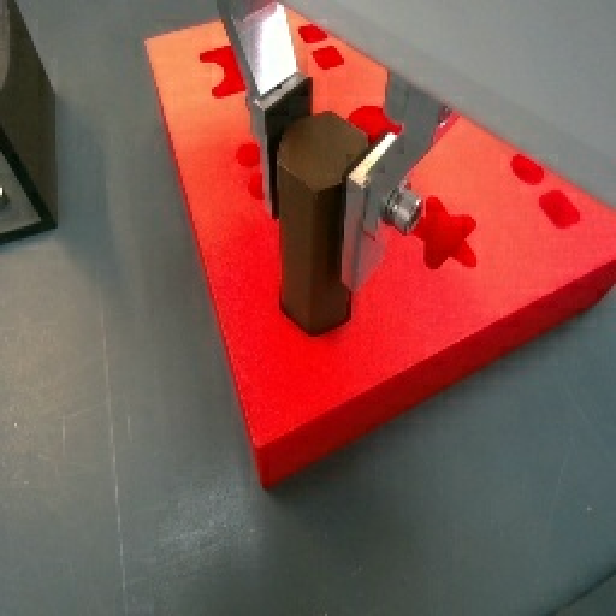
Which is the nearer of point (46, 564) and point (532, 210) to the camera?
point (46, 564)

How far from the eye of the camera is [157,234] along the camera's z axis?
244mm

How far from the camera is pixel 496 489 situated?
0.610ft

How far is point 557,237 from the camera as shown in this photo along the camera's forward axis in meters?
0.193

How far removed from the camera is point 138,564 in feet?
0.543

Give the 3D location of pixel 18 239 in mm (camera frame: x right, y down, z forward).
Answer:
(-181, -33, 238)

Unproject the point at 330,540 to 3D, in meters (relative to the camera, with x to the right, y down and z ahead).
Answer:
(0.014, 0.081, 0.173)

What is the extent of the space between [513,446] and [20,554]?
23.9 cm

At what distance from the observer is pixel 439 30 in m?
0.065

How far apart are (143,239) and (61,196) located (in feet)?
0.223

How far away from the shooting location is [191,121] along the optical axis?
0.220 m

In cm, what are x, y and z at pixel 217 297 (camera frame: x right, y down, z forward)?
(-3.7, -0.4, 16.8)

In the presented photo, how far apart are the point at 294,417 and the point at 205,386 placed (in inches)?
2.94

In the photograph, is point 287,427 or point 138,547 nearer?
point 287,427

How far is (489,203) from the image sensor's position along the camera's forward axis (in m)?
0.199

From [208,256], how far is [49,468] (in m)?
0.110

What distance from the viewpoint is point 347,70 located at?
0.247m

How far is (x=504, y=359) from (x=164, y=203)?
228 millimetres

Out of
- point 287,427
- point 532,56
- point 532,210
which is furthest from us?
point 532,210

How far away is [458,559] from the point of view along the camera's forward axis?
0.172m

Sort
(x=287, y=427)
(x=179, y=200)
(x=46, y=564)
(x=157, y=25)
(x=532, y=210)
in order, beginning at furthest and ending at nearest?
(x=157, y=25)
(x=179, y=200)
(x=532, y=210)
(x=46, y=564)
(x=287, y=427)

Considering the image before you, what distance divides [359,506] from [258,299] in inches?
3.50
